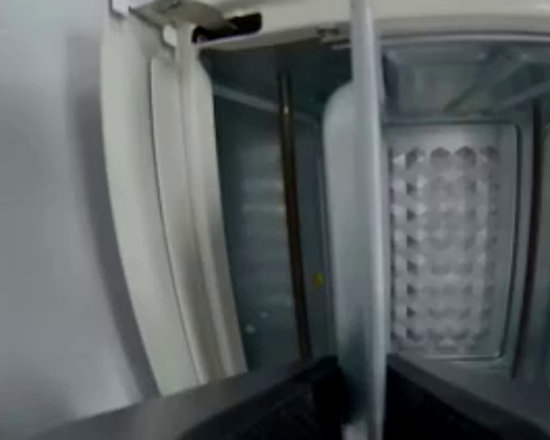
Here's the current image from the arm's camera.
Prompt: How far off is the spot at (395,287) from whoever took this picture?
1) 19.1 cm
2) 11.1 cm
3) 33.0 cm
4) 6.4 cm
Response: 3

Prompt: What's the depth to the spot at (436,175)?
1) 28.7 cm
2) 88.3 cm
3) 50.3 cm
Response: 1

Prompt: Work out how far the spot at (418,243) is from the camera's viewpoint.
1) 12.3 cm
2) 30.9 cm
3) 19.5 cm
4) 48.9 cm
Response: 2

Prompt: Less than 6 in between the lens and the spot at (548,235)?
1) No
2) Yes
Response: 1

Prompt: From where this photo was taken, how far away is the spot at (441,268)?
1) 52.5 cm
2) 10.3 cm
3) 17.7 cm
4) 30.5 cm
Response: 4

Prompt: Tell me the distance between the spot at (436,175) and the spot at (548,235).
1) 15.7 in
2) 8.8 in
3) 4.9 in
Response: 3

